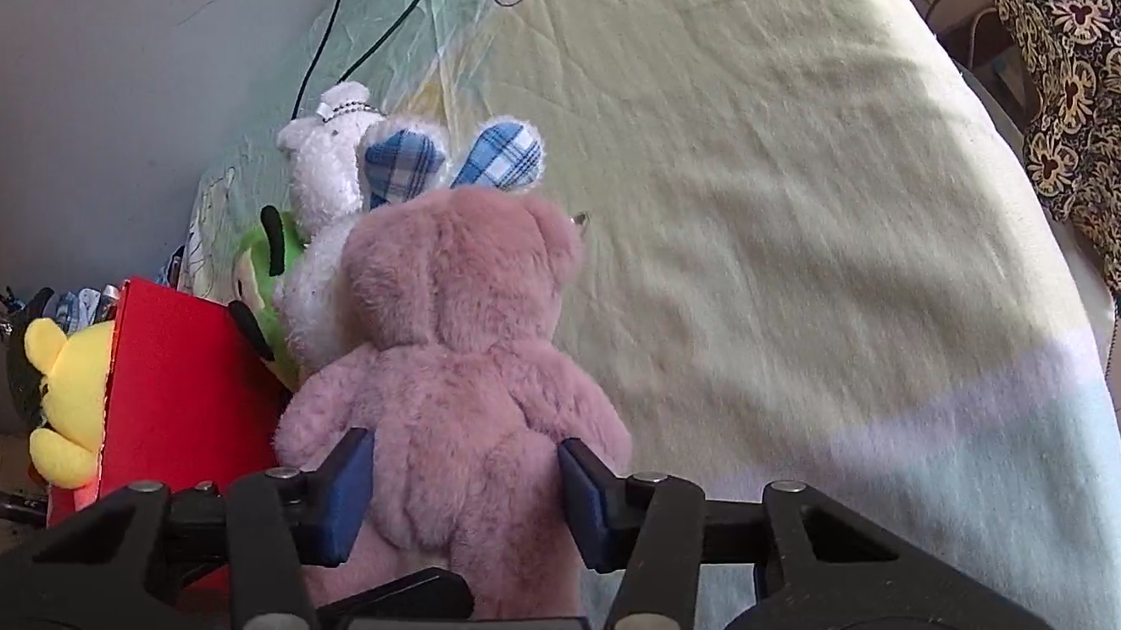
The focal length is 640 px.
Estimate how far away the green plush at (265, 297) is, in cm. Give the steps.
Actual size ≈ 8.4 cm
Opposite edges: (263, 359), (269, 206)
Apparent size = √((269 - 263)² + (359 - 206)²) = 153 px
Distance from the camera = focal length · actual size / apparent size = 640 · 8.4 / 153 = 35.1 cm
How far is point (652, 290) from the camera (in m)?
0.224
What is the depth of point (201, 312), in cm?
39.4
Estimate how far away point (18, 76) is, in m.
0.650
